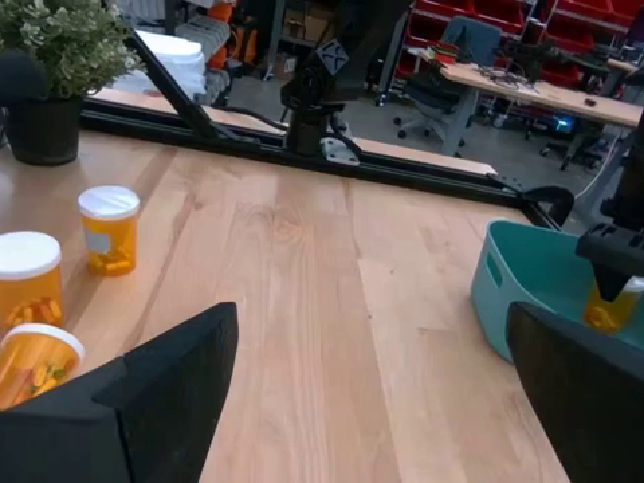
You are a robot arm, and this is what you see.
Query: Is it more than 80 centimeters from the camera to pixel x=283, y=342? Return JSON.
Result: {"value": false}
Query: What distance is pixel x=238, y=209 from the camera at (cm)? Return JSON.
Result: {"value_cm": 50.7}
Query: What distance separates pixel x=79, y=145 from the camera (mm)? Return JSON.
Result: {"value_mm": 553}
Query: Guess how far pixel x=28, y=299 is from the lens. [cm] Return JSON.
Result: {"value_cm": 28.7}
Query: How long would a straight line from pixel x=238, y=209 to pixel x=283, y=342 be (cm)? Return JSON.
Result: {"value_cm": 20.6}
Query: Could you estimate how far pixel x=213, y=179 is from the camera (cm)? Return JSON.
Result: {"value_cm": 55.7}
